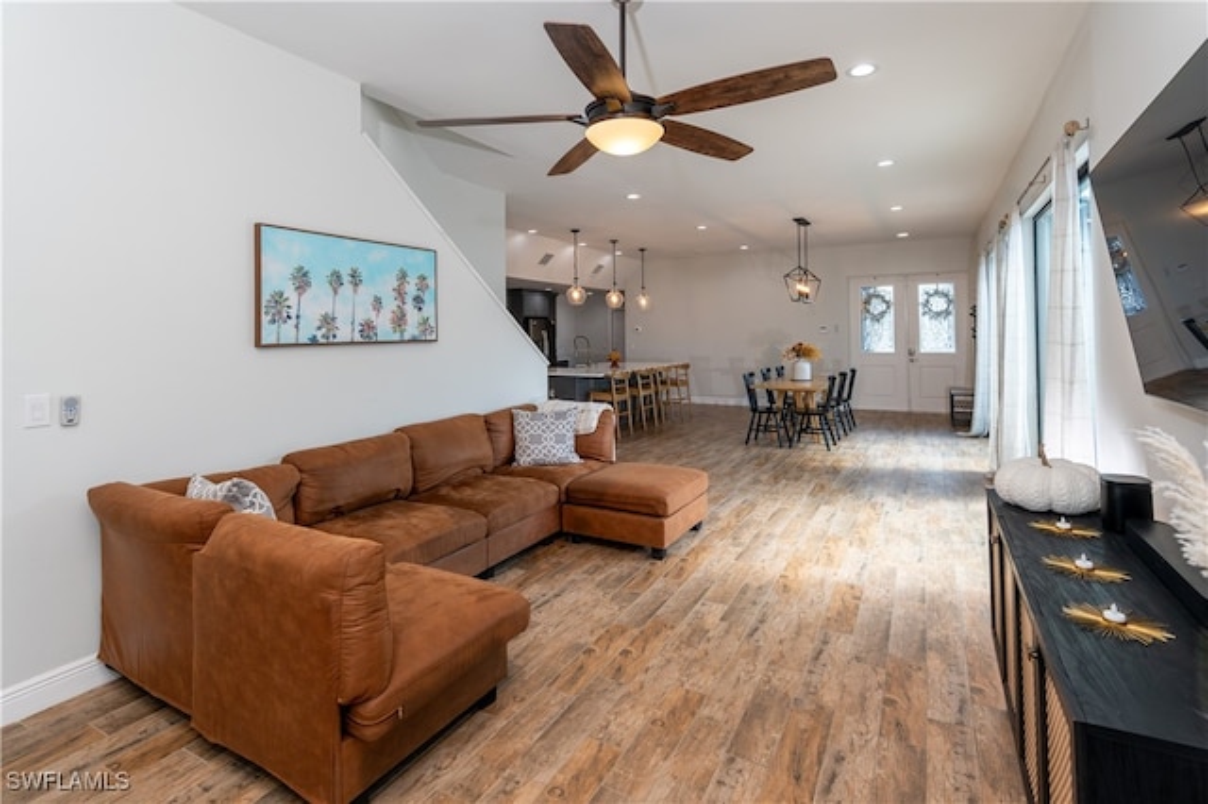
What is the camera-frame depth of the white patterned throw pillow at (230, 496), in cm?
245.7
